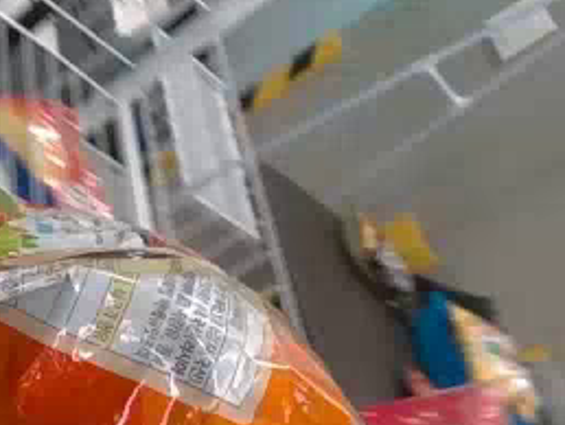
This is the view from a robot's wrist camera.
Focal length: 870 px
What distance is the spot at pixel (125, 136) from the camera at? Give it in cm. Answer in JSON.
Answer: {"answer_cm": 66}
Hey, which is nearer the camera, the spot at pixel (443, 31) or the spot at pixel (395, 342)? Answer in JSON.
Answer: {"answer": "spot at pixel (395, 342)"}
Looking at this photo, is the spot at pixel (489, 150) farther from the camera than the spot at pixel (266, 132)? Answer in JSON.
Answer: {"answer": false}
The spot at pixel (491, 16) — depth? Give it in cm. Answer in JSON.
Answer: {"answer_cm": 197}
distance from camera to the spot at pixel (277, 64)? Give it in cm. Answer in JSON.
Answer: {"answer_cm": 234}
